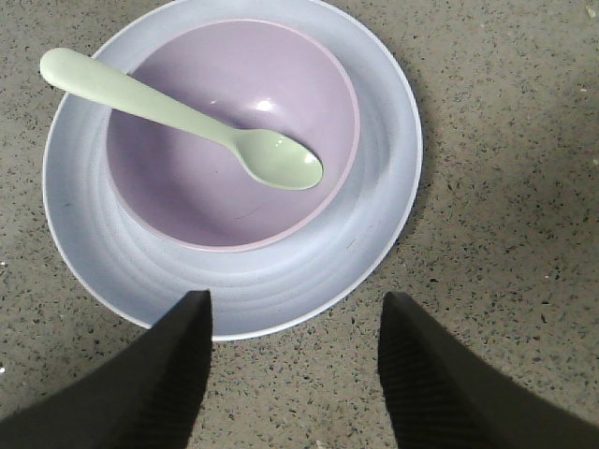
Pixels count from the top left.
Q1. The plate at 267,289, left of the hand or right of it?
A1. Left

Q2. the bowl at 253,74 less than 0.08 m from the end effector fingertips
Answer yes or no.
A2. No

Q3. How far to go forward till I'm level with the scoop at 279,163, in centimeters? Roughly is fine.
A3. 16 cm

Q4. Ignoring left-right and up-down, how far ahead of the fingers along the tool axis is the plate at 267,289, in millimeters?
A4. 113 mm

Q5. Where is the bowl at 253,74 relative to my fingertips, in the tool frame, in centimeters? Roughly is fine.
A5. 3 cm to the left; 5 cm up; 20 cm forward

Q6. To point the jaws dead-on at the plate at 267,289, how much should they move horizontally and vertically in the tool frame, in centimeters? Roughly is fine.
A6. 2 cm to the left; 6 cm down

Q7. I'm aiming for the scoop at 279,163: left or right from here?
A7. Left

